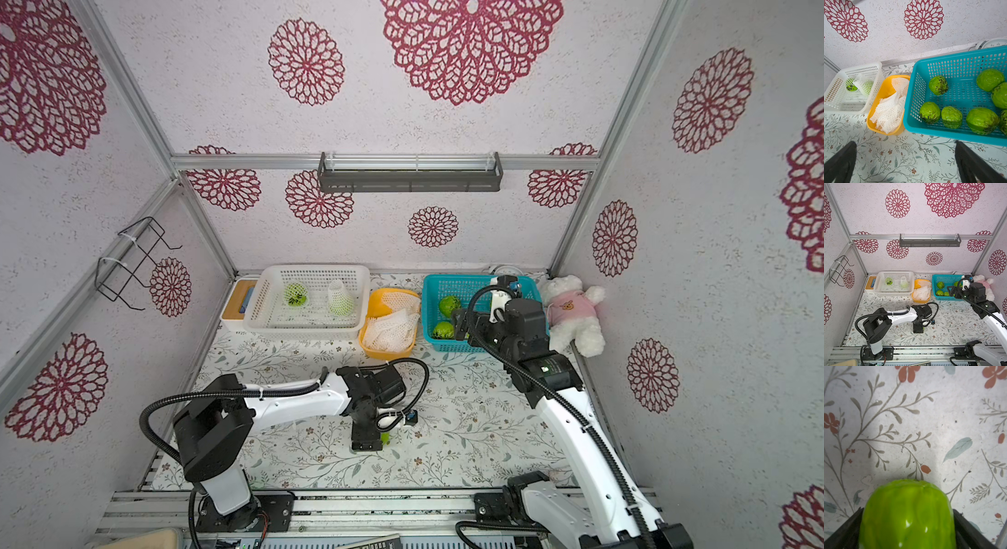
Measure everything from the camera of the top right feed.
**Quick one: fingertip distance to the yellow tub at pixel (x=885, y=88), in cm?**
43.0 cm

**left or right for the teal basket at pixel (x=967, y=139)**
right

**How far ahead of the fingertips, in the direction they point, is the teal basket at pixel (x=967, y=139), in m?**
0.074 m

